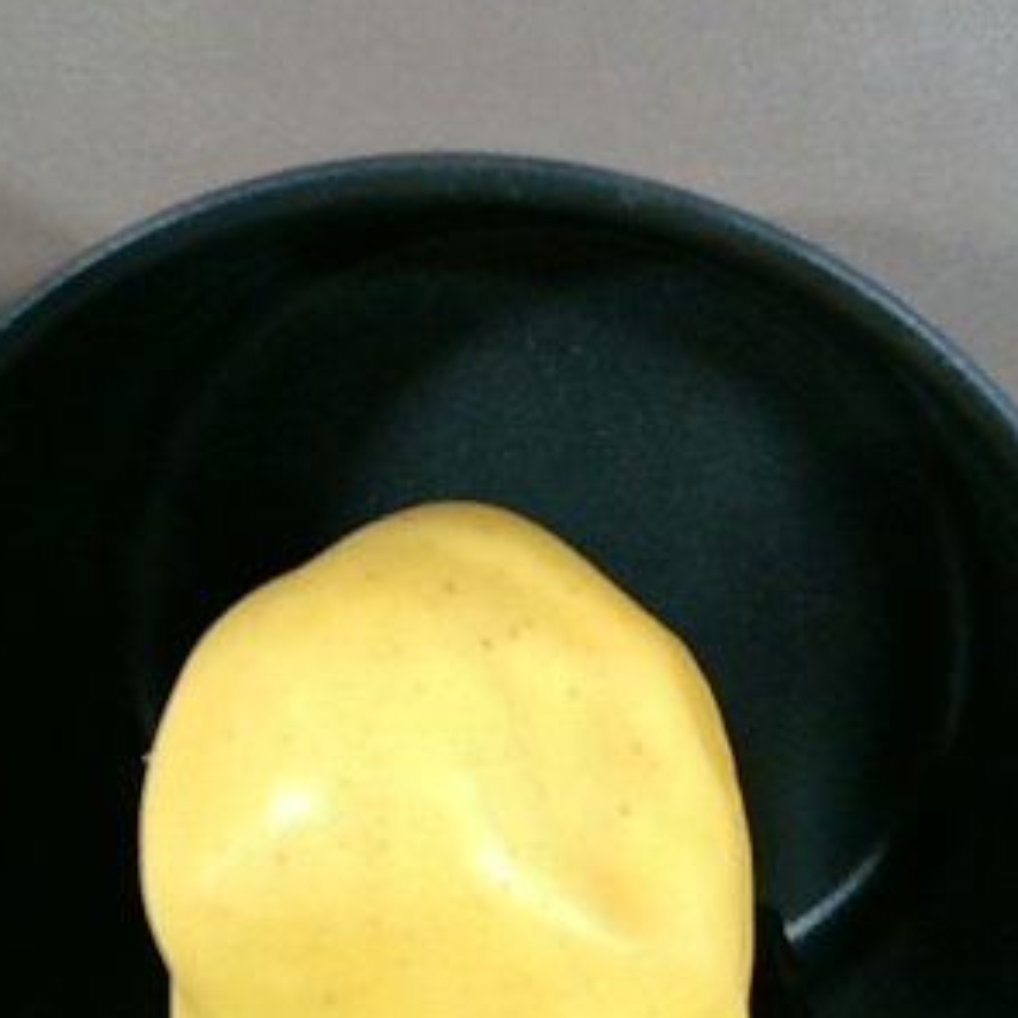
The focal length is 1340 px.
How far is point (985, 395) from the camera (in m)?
0.146
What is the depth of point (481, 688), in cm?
10.6
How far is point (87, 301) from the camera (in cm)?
15.1
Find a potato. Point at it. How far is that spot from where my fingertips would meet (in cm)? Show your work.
Where the fingertips would meet: at (507, 971), depth ≈ 16.4 cm
Potato: at (450, 895), depth ≈ 10.1 cm
Ahead = object depth - fingertip depth = 10.1 - 16.4 = -6.3 cm
Right of the fingertips ≈ 0.0 cm
Down from the fingertips ≈ -2.9 cm
Straight-line distance = √(ahead² + right² + down²) = √((-6.3)² + 0.0² + (-2.9)²) = 6.9 cm
